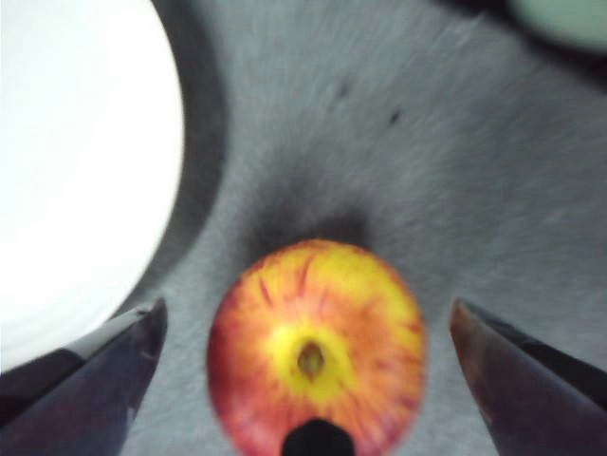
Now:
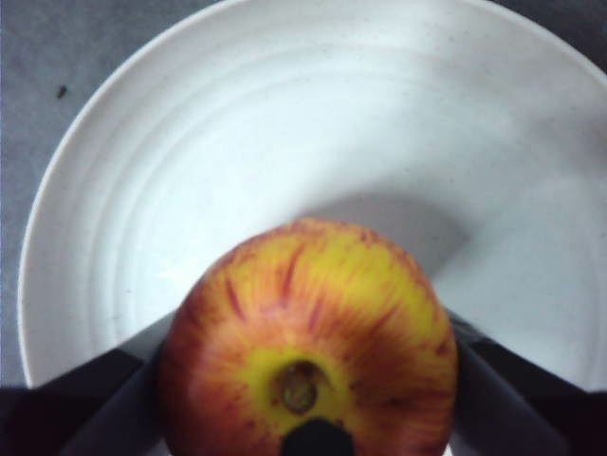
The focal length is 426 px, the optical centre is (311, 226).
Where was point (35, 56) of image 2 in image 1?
out of view
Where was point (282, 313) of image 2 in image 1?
moved
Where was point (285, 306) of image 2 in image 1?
moved
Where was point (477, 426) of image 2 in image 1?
on the gripper
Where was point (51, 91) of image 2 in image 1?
out of view
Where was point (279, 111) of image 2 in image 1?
out of view
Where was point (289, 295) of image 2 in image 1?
moved
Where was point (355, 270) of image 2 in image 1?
moved
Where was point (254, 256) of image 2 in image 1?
moved
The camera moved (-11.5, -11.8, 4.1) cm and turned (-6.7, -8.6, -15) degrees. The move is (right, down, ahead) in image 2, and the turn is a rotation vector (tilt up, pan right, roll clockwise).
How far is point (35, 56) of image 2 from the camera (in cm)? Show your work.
Match in image 1: out of view, so can't triangulate
Estimated depth ≈ 14.9 cm
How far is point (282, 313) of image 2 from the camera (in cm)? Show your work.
Match in image 1: it moved, so can't triangulate
Estimated depth ≈ 8.0 cm
